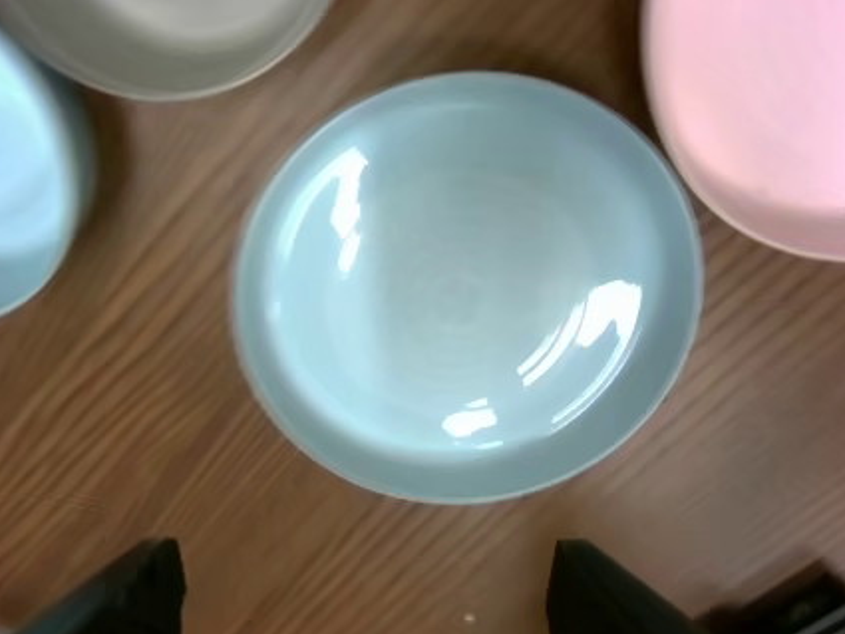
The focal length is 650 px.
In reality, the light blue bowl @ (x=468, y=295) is 19.4 cm wide.
